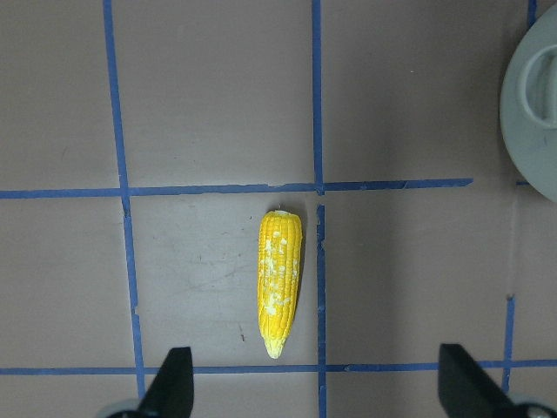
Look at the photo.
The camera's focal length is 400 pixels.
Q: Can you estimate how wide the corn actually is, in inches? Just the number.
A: 1.8
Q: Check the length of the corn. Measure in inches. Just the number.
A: 6.8
